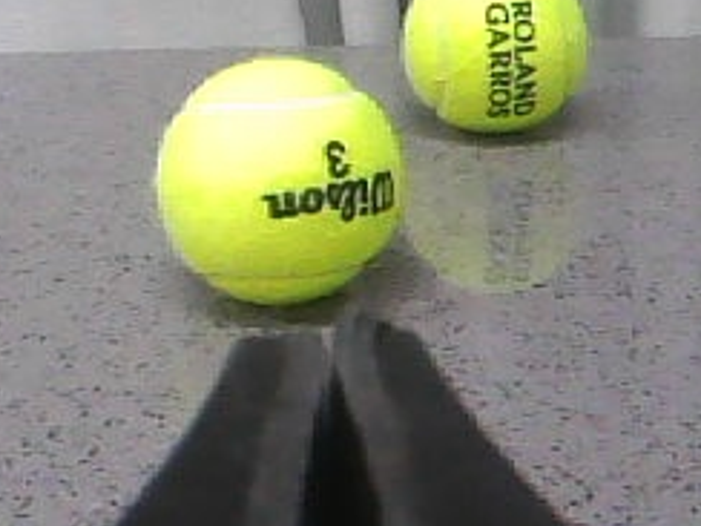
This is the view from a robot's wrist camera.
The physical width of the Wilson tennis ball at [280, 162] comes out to 0.07 m.
